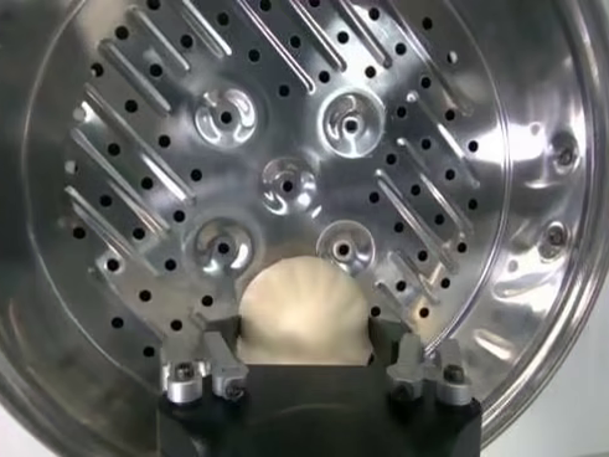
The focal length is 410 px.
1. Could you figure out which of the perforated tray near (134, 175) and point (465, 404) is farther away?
perforated tray near (134, 175)
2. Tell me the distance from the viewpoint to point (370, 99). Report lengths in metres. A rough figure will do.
0.23
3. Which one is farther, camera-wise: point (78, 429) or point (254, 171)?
point (254, 171)
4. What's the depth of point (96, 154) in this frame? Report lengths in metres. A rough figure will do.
0.20
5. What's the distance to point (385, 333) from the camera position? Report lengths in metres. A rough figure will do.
0.21
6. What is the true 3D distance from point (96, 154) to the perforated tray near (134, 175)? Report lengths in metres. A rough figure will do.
0.02
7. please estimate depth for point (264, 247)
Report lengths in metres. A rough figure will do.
0.23
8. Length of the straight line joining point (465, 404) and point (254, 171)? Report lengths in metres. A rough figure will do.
0.15
